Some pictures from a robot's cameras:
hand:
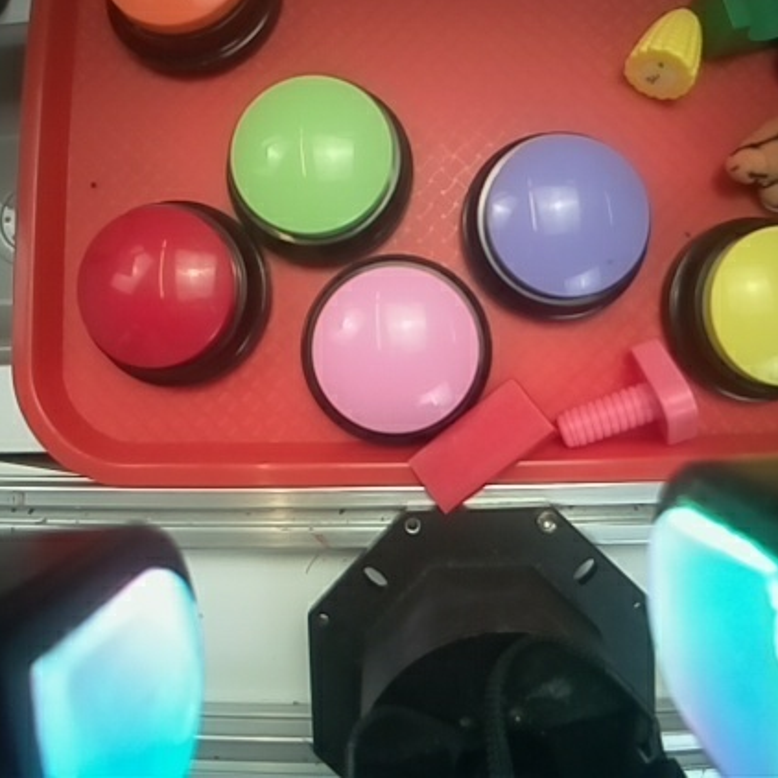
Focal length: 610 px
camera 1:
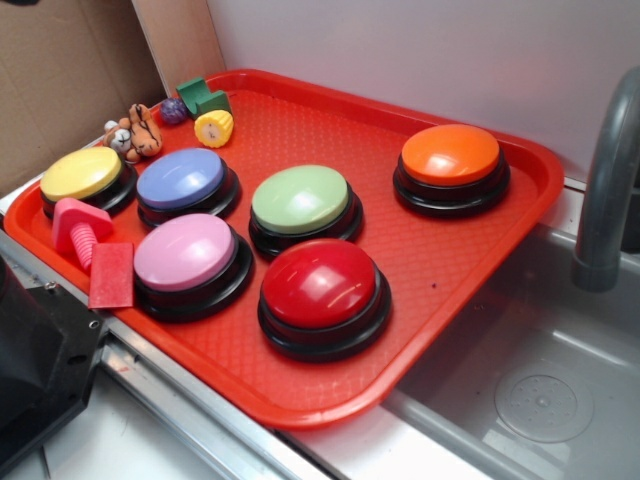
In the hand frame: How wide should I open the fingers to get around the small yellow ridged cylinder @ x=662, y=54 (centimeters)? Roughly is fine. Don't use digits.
four centimetres
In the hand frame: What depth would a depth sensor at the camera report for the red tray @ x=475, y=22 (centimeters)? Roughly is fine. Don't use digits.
twenty-nine centimetres
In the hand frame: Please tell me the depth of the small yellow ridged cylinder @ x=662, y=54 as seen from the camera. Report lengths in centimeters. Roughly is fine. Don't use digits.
twenty-seven centimetres
